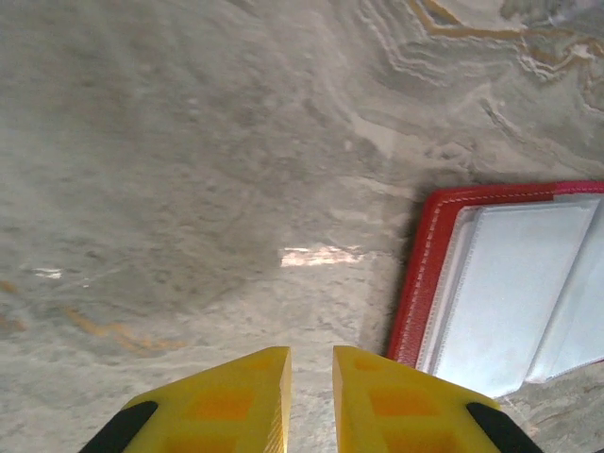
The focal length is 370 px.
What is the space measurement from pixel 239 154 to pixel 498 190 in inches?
3.35

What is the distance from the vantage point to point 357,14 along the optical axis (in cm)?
8.7

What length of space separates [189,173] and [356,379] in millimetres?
59

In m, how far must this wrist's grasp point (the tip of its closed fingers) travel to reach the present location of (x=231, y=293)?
0.031

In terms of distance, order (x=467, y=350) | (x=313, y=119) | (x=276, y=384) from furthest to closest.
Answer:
(x=467, y=350)
(x=313, y=119)
(x=276, y=384)

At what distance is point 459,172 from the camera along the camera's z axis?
118 millimetres

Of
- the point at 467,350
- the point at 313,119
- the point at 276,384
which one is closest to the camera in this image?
the point at 276,384

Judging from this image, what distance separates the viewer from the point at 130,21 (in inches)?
2.83

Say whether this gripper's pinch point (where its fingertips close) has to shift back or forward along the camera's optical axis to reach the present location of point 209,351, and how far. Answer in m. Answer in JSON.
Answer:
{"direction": "forward", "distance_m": 0.018}

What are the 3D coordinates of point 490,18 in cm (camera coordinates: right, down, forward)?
(5.0, -5.7, 10.0)

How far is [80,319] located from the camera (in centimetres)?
9.3

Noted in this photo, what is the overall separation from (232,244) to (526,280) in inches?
4.52

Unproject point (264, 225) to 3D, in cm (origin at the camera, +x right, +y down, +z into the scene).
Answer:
(-1.1, -0.1, 10.1)

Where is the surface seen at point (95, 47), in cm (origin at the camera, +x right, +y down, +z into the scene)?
(-4.1, -3.5, 7.2)

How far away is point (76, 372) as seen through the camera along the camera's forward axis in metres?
0.098

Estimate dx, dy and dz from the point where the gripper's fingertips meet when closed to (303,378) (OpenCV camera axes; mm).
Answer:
(-2, 19, 38)

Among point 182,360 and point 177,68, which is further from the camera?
point 182,360

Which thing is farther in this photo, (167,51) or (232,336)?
(232,336)

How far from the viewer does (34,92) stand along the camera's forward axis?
0.071 metres

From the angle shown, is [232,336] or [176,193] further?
[232,336]

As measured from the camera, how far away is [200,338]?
0.354 feet

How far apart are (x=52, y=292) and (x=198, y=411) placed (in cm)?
5.0

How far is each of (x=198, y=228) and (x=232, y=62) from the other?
0.133 ft

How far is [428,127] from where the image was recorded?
0.107m

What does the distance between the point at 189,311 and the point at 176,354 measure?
15 mm

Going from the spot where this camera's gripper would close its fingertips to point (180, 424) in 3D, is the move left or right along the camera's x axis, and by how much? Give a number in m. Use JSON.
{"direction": "left", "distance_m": 0.021}

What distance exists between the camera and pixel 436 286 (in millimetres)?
127
